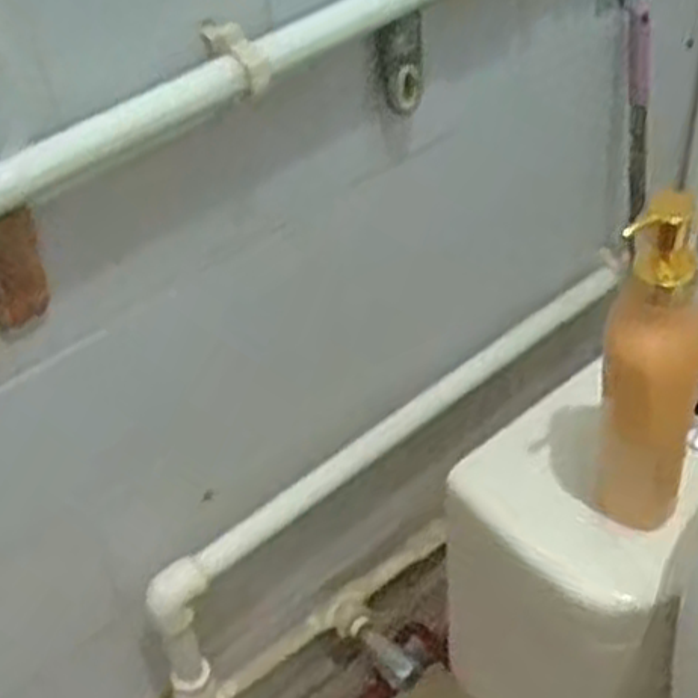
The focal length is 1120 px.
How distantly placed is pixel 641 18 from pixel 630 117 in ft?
0.35

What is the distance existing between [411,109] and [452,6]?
0.09 meters

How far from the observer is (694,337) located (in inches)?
25.22

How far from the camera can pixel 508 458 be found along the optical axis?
2.645 feet

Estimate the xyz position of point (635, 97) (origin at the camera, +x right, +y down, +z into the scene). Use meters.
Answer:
(0.265, -0.232, 1.023)

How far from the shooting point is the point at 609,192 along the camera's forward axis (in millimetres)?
1089

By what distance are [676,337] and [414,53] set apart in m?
0.29

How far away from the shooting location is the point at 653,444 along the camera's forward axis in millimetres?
707

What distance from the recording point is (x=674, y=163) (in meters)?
1.26

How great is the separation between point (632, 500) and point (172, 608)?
372 mm

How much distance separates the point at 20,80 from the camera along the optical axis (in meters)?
0.59

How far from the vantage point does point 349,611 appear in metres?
1.10

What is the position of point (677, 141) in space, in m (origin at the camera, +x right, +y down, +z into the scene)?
(0.369, -0.233, 1.242)

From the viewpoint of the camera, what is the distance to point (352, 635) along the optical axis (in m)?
1.09

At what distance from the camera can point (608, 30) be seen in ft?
3.14

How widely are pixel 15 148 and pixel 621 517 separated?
0.45 metres

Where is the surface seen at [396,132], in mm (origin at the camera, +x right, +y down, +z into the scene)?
(37, -165, 855)

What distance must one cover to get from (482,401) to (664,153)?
0.41 metres
